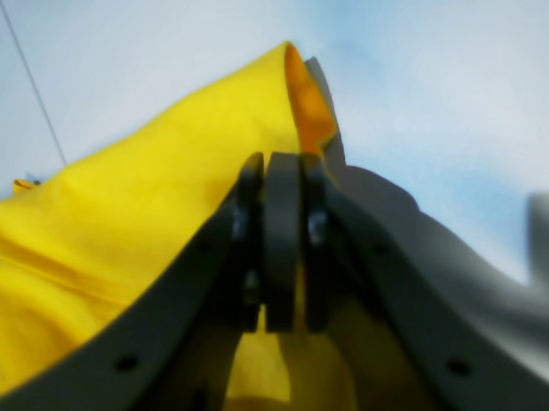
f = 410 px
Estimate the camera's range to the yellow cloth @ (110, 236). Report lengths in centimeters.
17.2 centimeters
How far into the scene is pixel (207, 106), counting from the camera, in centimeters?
14.2 centimeters
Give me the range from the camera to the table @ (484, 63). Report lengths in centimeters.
10.5 centimeters
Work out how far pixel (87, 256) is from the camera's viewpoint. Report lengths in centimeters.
17.8 centimeters
